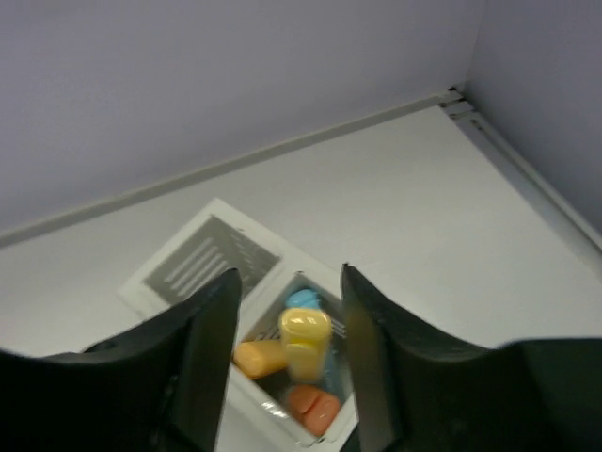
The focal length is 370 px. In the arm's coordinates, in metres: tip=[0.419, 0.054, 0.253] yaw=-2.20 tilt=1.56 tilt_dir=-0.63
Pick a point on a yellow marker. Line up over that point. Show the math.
Yellow marker: at (306, 329)
Spot straight below the gripper: (342, 411)
Error right in the picture ≈ 0.003 m
Error up in the picture ≈ -0.013 m, after correcting for the viewing angle (in raw pixels, the point is above the landing spot)
Picture right, in the arm's axes = (cos(yaw), sin(yaw)) = (cos(-2.20), sin(-2.20)) = (-0.589, -0.808)
Picture up, in the arm's axes = (-sin(yaw), cos(yaw)) = (0.808, -0.589)
Move = error right * picture right + error up * picture up = 0.003 * (-0.589, -0.808) + (-0.013) * (0.808, -0.589) = (-0.012, 0.005) m
New position = tip + move = (0.419, 0.054) + (-0.012, 0.005) = (0.407, 0.059) m
Distance to move = sqrt((-0.012)^2 + 0.005^2) = 0.013 m
Already lined up (within 0.02 m)? 0.013 < 0.02, so yes
